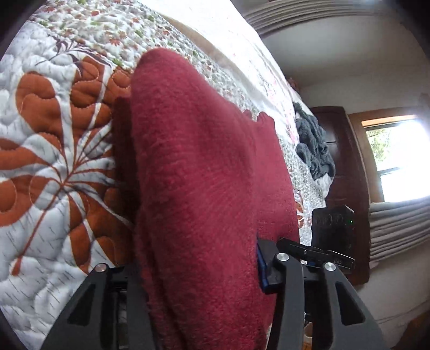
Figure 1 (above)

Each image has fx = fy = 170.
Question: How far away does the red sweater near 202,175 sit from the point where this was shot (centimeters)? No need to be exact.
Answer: 7 cm

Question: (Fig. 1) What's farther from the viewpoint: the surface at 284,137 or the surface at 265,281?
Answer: the surface at 284,137

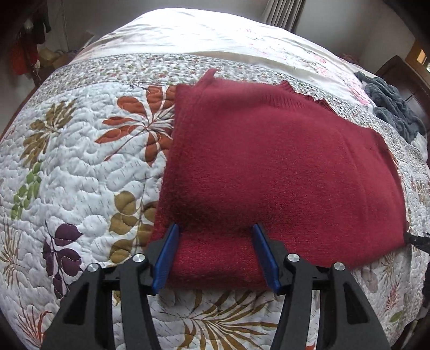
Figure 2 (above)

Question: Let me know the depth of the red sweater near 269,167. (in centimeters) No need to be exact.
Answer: 15 cm

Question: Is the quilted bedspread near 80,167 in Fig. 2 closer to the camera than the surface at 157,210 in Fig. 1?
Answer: nope

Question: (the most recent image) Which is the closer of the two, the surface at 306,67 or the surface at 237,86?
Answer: the surface at 237,86

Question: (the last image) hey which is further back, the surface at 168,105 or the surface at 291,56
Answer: the surface at 291,56

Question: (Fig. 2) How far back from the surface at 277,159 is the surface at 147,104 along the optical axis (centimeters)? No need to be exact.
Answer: 3 cm

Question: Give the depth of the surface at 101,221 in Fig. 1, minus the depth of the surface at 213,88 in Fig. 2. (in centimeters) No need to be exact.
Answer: -11 cm

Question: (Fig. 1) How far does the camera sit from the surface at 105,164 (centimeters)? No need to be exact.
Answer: 8 cm

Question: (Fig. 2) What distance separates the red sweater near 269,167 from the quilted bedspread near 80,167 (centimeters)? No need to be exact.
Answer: 19 cm

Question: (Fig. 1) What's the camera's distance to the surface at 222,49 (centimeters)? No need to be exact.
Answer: 27 cm

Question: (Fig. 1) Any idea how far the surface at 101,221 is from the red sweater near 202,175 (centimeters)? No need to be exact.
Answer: 6 cm

